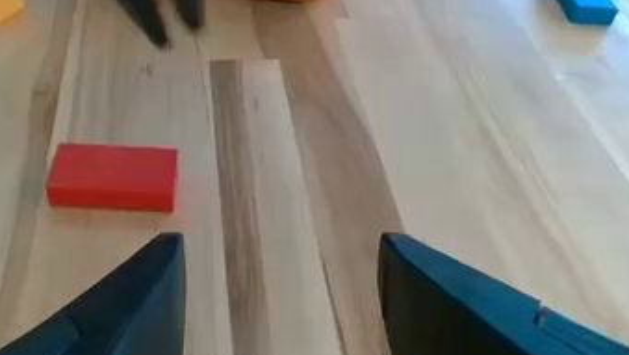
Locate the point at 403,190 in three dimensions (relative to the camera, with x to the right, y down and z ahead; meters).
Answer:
(0.044, 0.006, 0.320)

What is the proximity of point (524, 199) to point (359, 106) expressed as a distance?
0.102m

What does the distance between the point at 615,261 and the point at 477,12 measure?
21.4 centimetres

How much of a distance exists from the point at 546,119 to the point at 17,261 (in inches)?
11.91

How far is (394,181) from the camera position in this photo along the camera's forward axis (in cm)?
32.3

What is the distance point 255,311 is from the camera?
0.848 ft

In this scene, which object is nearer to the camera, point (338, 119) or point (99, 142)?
point (99, 142)

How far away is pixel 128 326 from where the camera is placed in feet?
0.225

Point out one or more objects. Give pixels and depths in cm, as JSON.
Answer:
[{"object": "red bar block", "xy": [114, 177], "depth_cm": 27.9}]

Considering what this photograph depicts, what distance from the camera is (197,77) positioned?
357mm

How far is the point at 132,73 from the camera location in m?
0.349

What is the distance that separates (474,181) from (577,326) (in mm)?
262

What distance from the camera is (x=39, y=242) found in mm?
262

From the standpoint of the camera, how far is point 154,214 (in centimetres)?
28.3

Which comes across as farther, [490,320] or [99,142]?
[99,142]

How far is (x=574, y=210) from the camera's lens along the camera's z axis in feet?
1.077

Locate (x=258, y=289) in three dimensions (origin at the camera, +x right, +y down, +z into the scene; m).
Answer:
(-0.025, 0.049, 0.266)

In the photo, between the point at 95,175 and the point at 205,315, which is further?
the point at 95,175
